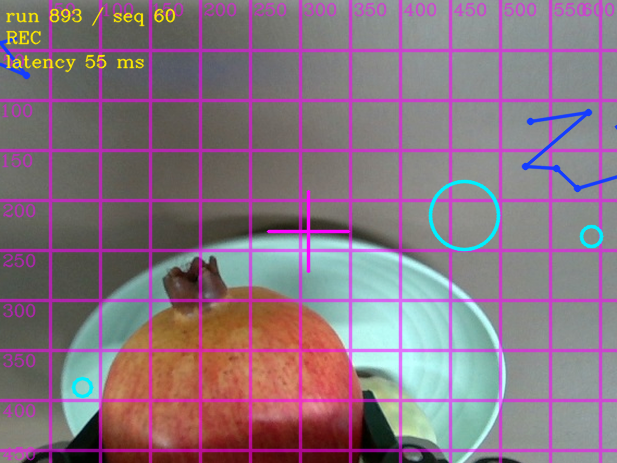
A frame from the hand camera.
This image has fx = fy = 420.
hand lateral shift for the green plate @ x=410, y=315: 8.0 cm to the right
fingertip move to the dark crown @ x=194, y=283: 1.2 cm to the left, 5.8 cm up, 3.7 cm back
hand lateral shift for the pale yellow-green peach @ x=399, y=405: 7.9 cm to the right
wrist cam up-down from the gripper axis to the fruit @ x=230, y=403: 3.3 cm up
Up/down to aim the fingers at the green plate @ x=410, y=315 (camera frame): up
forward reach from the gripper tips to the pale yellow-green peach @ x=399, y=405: 5.5 cm
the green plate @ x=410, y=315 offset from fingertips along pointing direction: 4.5 cm
